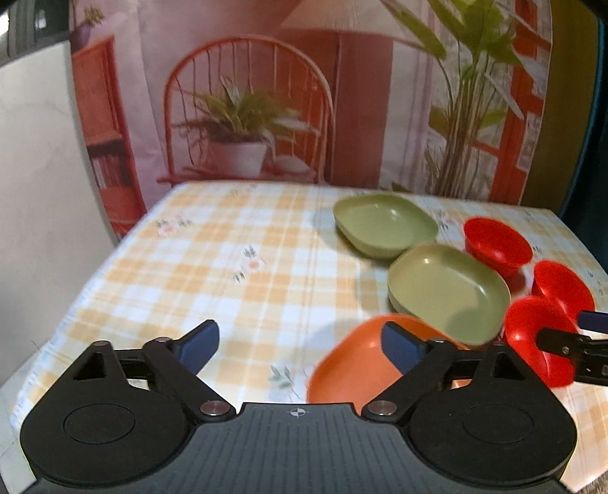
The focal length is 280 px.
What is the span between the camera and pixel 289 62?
49.3 cm

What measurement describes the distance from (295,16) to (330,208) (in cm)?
41.5

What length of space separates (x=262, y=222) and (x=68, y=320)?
0.34 m

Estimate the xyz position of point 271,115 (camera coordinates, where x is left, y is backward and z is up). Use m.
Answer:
(0.059, -0.577, 0.316)

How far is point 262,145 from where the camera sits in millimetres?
626

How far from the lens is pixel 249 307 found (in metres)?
0.32

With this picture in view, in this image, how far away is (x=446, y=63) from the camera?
432mm

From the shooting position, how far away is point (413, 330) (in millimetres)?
258

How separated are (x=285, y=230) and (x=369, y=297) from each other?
0.576ft

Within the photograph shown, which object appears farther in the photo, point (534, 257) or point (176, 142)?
point (176, 142)

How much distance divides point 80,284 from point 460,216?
1.28 metres

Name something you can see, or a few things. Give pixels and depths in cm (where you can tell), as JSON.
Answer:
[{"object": "orange plate", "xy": [353, 371], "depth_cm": 24.9}, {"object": "green plates", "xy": [384, 224], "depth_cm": 44.5}, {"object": "table", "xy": [213, 266], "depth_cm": 37.4}, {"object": "white wall", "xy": [38, 171]}]

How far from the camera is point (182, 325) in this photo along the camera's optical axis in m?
0.30

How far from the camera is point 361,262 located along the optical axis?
38.1cm

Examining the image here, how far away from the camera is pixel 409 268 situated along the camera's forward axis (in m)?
0.34

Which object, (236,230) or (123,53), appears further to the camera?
(123,53)

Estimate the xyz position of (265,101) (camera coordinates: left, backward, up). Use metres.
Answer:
(0.071, -0.557, 0.343)

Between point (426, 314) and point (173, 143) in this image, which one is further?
point (173, 143)
